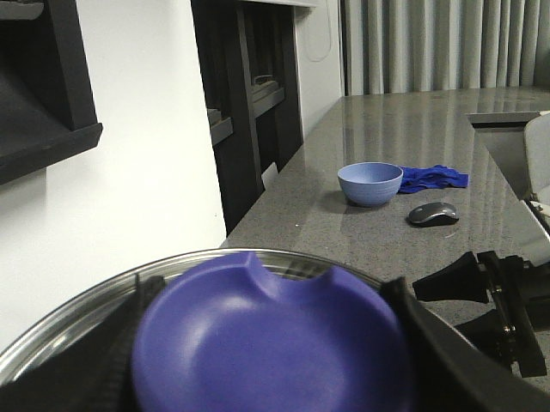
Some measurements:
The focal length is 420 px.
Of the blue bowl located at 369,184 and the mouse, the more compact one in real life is the mouse.
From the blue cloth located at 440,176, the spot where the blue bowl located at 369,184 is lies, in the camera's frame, 19.7cm to the left, 1.9cm down and 12.8cm back.
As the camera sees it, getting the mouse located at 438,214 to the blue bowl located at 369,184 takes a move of 11.9cm to the left, 5.9cm up and 6.5cm forward.
